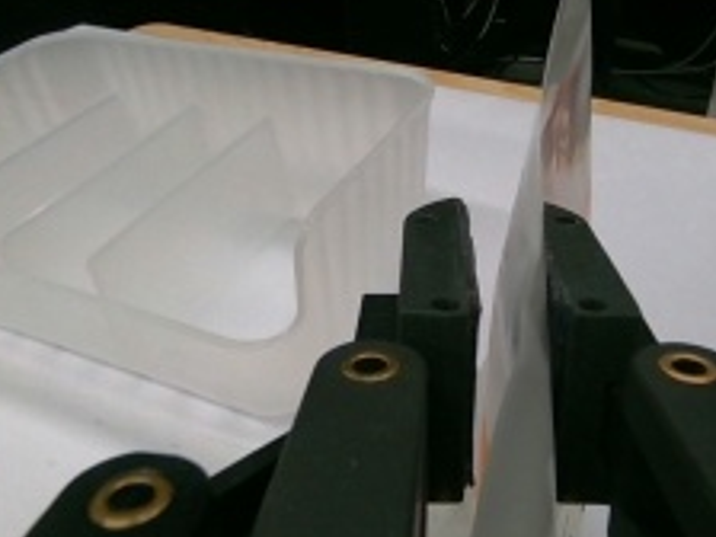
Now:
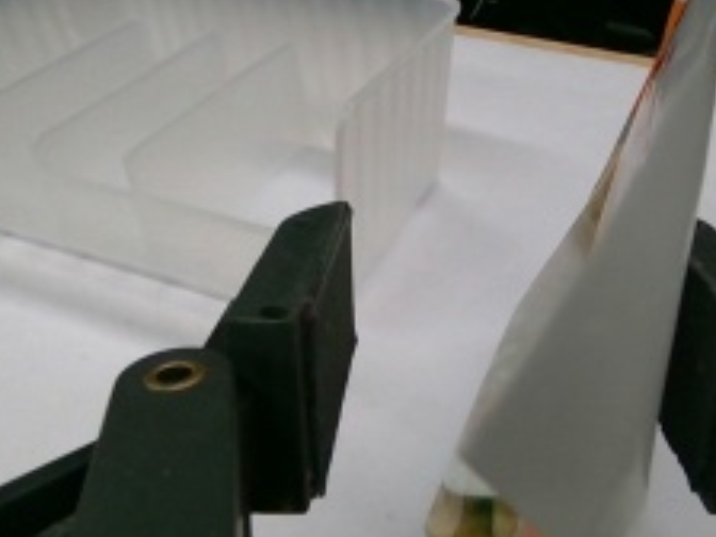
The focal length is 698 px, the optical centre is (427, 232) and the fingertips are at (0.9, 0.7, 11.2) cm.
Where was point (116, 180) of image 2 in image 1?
[83, 284]
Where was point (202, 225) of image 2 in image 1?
[169, 331]
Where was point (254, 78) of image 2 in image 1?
[230, 159]
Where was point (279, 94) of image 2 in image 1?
[260, 166]
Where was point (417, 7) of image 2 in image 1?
[394, 88]
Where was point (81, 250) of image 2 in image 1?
[55, 342]
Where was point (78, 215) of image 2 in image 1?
[49, 310]
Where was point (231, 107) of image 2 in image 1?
[206, 192]
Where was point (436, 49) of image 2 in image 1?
[413, 130]
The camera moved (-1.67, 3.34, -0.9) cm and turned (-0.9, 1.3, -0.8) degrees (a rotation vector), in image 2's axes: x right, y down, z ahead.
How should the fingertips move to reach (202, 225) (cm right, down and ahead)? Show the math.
Same point in image 1: (169, 331)
Lens distortion: small
With the camera's turn undone = (169, 331) rotated by (0.9, -1.3, 0.8) degrees = (150, 317)
Shift in y = 317 − 225 = 92 px
Pixels from centre = 317 − 232 = 85 px
Depth = (focal length × move down − pixels from centre × move ahead) / shift = (698 × 3.34 − 85 × (-0.9)) / 92 = (2331.32 − (-76.5)) / 92 = 2407.82 / 92 = 26.2 cm
Right of the camera = (x − centre x) × depth / focal length = (202 − 427) × 26.2 / 698 = -8.4 cm
Down from the camera = (y − centre y) × depth / focal length = (225 − 232) × 26.2 / 698 = -0.3 cm
Offset = (right, down, depth) − fingertips = (-8.4, -0.3, 26.2) − (0.9, 0.7, 11.2) = (-9.3, -1.0, 15.0) cm
Would the fingertips close on that exact spot? no
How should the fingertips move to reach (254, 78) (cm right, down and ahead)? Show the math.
Same point in image 1: (230, 159)
Lens distortion: small
With the camera's turn undone = (230, 159) rotated by (0.9, -1.3, 0.8) degrees = (214, 144)
Shift in y = 144 − 78 = 66 px
Pixels from centre = 144 − 232 = -88 px
Depth = (focal length × move down − pixels from centre × move ahead) / shift = (698 × 3.34 − (-88) × (-0.9)) / 66 = (2331.32 − 79.2) / 66 = 2252.12 / 66 = 34.1 cm
Right of the camera = (x − centre x) × depth / focal length = (254 − 427) × 34.1 / 698 = -8.5 cm
Down from the camera = (y − centre y) × depth / focal length = (78 − 232) × 34.1 / 698 = -7.5 cm
Offset = (right, down, depth) − fingertips = (-8.5, -7.5, 34.1) − (0.9, 0.7, 11.2) = (-9.4, -8.2, 22.9) cm
Would the fingertips close on that exact spot? no
